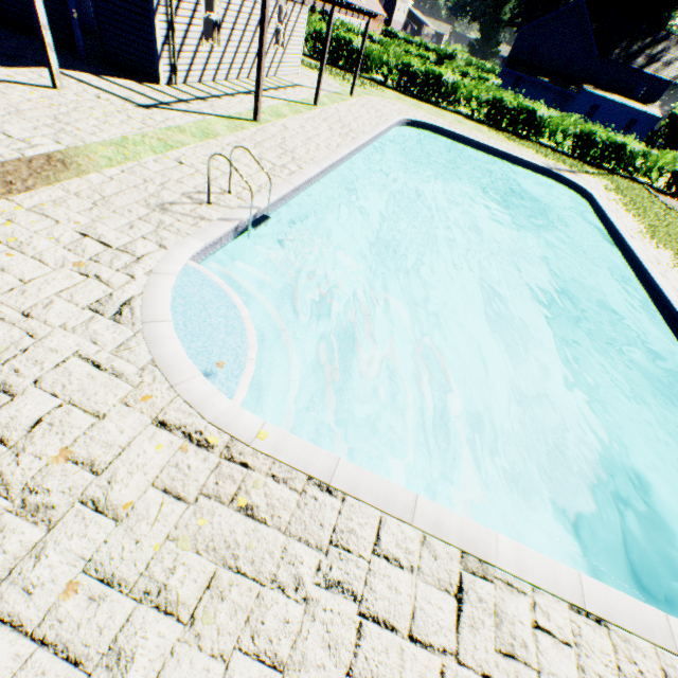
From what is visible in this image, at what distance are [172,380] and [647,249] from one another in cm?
1541

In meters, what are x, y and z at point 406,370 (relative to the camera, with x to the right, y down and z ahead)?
(1.42, 0.66, 7.14)

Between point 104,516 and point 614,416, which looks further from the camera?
point 614,416

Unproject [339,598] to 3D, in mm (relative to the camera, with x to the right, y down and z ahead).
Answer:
(4, 2019, 2643)

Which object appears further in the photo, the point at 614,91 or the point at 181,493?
the point at 614,91

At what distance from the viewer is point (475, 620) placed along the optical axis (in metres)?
2.77

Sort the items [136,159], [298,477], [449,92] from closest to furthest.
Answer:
[298,477] < [136,159] < [449,92]

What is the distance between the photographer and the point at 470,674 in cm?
253

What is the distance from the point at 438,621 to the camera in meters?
2.70

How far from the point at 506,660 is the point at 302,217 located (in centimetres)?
922

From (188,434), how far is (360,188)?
46.7 feet

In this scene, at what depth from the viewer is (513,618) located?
9.36ft

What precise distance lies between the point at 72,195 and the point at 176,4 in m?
8.66

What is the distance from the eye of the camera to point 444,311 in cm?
1004

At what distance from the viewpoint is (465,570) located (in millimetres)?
3020

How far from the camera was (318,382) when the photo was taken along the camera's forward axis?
200 inches

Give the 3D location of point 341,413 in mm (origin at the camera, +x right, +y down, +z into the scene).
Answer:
(38, 1059, 4805)

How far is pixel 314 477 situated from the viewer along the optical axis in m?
3.22

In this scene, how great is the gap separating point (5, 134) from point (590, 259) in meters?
17.7

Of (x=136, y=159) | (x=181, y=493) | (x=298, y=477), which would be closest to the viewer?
(x=181, y=493)

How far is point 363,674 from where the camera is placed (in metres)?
2.38

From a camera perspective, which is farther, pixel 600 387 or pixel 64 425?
pixel 600 387

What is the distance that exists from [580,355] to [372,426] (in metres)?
8.55
